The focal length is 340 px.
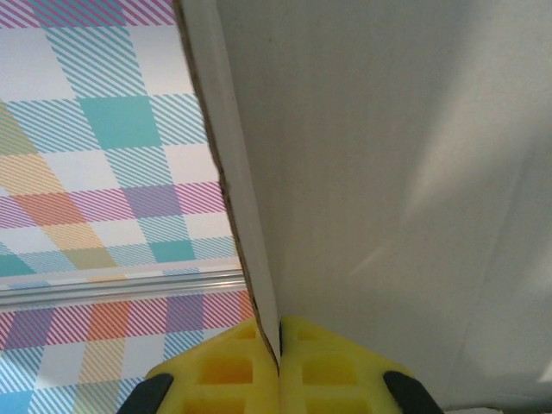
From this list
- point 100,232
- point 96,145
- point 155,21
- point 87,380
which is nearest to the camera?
point 155,21

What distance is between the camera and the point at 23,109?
43.3 cm

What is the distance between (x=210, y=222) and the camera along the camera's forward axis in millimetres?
677

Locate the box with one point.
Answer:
(387, 172)

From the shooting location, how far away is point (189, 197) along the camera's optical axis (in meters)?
0.611

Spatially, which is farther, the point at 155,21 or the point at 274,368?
the point at 155,21

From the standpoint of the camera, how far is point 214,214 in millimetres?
660

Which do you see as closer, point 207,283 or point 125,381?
point 125,381

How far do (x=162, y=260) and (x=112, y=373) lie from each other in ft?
0.851

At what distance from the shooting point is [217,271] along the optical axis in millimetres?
844

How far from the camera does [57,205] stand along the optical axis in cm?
58.5

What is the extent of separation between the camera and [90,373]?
723 millimetres

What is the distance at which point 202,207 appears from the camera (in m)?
0.638

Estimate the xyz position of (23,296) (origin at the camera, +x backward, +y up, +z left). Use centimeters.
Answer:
(-79.8, -20.9, 59.1)

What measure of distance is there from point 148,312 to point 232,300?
200 millimetres

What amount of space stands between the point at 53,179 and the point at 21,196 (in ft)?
0.240

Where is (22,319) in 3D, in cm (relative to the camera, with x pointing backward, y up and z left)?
(-78.8, -26.2, 58.5)

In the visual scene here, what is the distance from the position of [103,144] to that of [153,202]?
5.78 inches
